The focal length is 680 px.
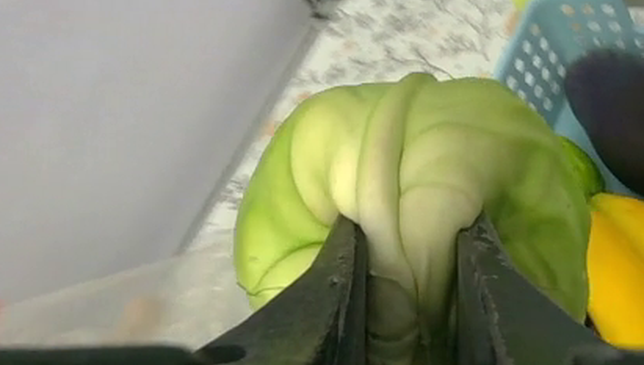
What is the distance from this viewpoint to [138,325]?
2.029 ft

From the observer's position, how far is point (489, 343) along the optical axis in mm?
76

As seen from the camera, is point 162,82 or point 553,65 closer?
point 553,65

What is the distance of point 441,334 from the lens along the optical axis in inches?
5.09

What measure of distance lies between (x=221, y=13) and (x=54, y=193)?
0.805ft

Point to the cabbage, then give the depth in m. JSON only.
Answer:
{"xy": [422, 154], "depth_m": 0.137}

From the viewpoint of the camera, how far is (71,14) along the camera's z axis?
2.080ft

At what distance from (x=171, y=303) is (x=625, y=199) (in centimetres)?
42.4

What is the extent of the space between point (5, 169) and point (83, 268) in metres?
0.126

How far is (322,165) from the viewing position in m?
0.141

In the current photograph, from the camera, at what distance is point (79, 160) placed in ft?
2.201

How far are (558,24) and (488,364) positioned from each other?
42.5 centimetres

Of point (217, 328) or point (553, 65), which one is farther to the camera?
point (217, 328)

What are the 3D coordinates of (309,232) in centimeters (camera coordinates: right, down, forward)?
(-0.2, 1.0, 14.1)

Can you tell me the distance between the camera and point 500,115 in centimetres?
14.4

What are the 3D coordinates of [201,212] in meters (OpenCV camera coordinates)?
(-0.114, 0.028, 0.689)

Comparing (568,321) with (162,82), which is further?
(162,82)

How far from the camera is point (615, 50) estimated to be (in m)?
0.418
